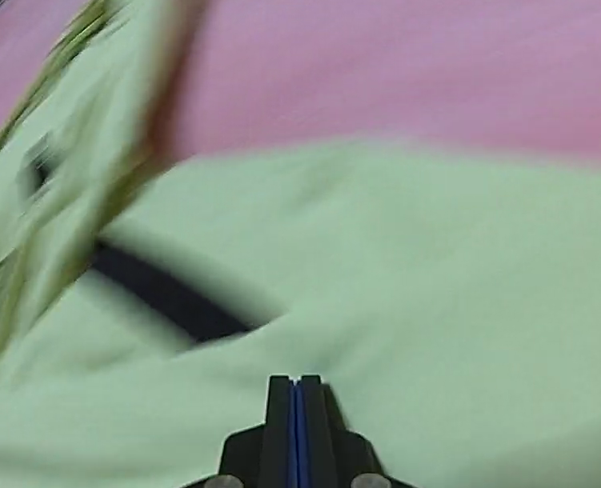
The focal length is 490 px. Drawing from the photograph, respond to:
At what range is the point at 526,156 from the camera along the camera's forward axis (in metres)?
0.118

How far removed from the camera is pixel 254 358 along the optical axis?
0.403 ft

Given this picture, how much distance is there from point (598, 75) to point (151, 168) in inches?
6.41

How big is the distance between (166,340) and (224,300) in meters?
0.023

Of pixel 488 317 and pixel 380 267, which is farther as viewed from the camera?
pixel 380 267

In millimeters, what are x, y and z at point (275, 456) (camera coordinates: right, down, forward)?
(-4, 38, 84)

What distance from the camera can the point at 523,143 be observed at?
0.398 ft

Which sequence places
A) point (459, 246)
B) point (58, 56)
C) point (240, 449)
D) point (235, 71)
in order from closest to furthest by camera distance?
point (240, 449), point (459, 246), point (235, 71), point (58, 56)

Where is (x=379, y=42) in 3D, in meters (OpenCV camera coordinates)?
(0.030, -0.077, 0.176)

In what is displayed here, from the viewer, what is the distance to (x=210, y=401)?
0.403 feet

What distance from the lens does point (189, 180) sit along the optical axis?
0.575 ft

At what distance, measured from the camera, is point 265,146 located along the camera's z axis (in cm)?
17.2

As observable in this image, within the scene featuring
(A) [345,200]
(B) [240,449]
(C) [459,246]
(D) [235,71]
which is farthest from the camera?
(D) [235,71]

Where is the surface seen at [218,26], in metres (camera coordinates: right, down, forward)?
(-0.045, -0.121, 0.252)

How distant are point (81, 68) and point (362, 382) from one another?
273 mm

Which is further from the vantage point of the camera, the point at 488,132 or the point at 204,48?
the point at 204,48

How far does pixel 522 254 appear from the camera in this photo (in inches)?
4.05

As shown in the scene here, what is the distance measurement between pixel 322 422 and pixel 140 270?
0.095 metres

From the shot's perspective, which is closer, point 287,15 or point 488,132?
point 488,132

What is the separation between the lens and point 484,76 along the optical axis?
0.142 metres

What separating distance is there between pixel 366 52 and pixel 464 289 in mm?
109

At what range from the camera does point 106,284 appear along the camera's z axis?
168 mm

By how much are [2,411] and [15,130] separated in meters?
0.215
